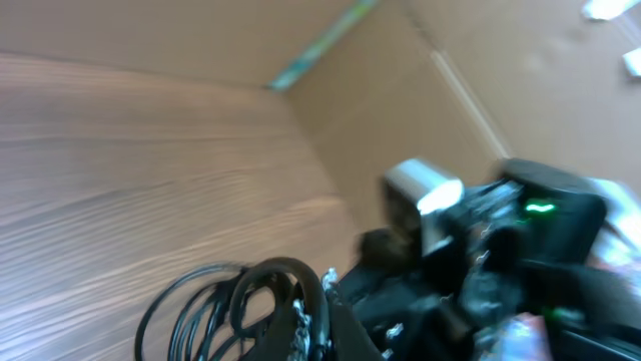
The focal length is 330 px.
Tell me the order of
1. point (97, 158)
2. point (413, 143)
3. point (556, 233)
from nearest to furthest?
1. point (556, 233)
2. point (97, 158)
3. point (413, 143)

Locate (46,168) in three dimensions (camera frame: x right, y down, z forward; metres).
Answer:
(-0.385, -0.017, 0.451)

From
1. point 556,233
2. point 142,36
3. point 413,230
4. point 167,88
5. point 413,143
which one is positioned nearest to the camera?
point 413,230

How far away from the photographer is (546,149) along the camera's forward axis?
71.5cm

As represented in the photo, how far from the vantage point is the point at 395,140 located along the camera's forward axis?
0.891 meters

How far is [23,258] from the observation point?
385mm

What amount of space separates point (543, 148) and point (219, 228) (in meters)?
0.712

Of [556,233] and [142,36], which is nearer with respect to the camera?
[556,233]

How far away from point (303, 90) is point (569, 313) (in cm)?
91.7

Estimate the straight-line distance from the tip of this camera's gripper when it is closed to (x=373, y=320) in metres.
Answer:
0.099

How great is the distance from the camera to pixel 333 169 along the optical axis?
1007 millimetres

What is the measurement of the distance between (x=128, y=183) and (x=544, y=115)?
2.743 feet

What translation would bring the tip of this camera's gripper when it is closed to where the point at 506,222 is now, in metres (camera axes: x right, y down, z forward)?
(0.121, -0.007, 0.114)

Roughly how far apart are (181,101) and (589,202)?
72.2 cm

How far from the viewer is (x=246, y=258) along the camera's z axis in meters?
0.626

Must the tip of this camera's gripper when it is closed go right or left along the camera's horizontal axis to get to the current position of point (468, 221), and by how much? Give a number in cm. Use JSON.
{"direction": "right", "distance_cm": 7.8}

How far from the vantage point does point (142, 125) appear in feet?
1.987

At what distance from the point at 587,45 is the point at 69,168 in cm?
96.0

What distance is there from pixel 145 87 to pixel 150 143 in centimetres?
14.3

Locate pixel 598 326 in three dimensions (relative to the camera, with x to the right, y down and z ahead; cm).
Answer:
(17.2, 9.0, 20.1)

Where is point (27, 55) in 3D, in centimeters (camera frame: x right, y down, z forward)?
(-46.9, -20.0, 51.4)

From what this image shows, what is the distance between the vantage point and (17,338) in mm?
349

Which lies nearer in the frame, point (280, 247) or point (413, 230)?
point (413, 230)

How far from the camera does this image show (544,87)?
0.699m

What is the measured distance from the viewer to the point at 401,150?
2.911 feet

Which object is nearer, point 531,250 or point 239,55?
point 531,250

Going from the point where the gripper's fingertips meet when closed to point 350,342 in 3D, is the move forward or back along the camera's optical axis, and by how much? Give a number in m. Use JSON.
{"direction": "back", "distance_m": 0.036}
